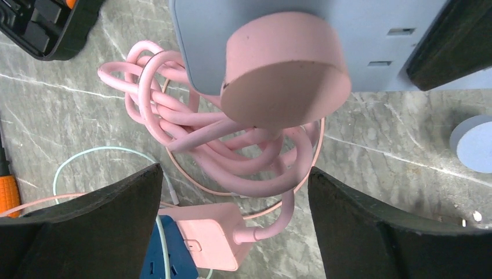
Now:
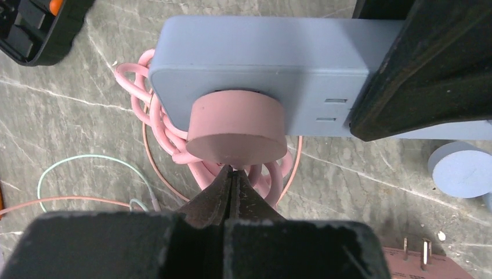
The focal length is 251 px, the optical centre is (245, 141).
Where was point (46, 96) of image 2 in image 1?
[61, 92]
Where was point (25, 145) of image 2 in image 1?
[42, 141]
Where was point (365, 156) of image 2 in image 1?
[392, 135]
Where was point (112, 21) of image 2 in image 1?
[126, 12]
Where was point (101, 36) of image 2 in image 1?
[116, 28]
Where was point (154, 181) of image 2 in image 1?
[171, 172]
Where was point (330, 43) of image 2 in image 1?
out of view
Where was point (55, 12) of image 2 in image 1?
[72, 5]
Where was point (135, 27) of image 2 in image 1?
[150, 17]
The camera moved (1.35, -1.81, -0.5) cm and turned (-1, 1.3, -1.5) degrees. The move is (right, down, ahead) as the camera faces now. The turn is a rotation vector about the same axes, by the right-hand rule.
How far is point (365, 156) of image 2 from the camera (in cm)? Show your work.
Match in image 1: (392, 135)
Lens distortion: small
With the camera's turn undone = (392, 135) rotated by (1, -1.3, 1.5) degrees = (385, 134)
Disparity in y = 134 - 156 = -22 px
Pixels from centre = 134 - 141 = -7 px
Depth = (focal length * move down - pixels from centre * move ahead) / disparity = (251 * (-1.81) - (-7) * (-0.5)) / (-22) = (-454.31 - 3.5) / (-22) = -457.81 / (-22) = 20.8 cm
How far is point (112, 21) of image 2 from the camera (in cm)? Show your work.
Match in image 1: (126, 12)
Lens distortion: small
With the camera's turn undone = (126, 12) rotated by (1, -1.3, 1.5) degrees = (121, 2)
Disparity in y = 2 - 21 = -19 px
Pixels from centre = 2 - 141 = -139 px
Depth = (focal length * move down - pixels from centre * move ahead) / disparity = (251 * (-1.81) - (-139) * (-0.5)) / (-19) = (-454.31 - 69.5) / (-19) = -523.81 / (-19) = 27.6 cm
